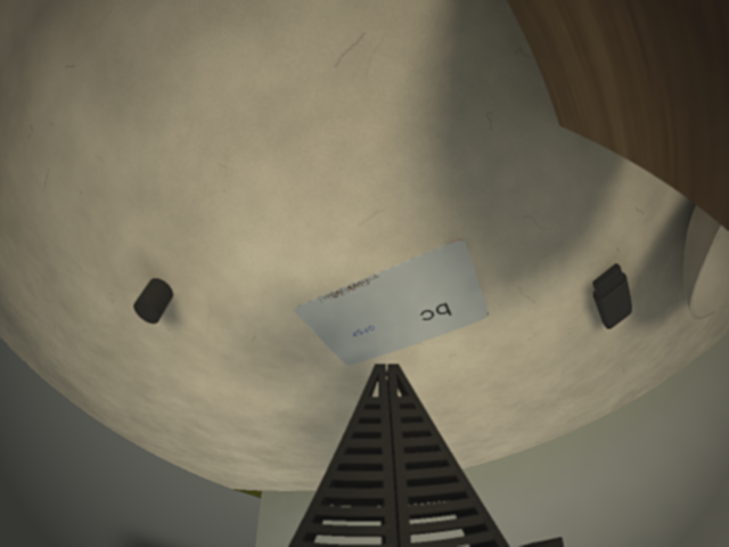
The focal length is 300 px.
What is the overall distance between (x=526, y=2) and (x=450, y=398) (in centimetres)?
22.9

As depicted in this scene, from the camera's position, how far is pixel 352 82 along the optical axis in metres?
0.08

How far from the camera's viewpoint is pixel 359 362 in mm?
173

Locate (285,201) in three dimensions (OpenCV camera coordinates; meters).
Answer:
(-0.030, -0.027, 0.110)

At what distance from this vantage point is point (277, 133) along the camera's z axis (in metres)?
0.09

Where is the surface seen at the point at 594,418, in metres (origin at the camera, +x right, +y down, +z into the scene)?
(0.301, 0.191, 0.285)

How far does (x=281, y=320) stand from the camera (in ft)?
0.49

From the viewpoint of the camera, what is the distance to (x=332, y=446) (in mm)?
265

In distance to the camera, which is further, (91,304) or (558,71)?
(91,304)

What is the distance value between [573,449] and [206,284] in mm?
542

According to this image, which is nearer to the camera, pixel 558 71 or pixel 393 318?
pixel 558 71

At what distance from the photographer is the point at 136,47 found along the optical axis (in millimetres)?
66

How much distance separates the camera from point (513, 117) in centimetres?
8.9

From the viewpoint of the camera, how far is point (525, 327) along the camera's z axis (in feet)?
0.52

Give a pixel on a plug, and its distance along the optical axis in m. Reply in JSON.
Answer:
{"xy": [612, 296], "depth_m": 0.133}

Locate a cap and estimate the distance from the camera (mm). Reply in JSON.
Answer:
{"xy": [153, 301], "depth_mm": 122}

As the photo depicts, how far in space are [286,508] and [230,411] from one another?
1.594 ft

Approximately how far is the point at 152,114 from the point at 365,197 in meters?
0.09

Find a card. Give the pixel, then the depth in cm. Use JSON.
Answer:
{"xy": [399, 305], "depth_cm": 14.3}

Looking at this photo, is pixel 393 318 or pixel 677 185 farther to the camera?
pixel 393 318
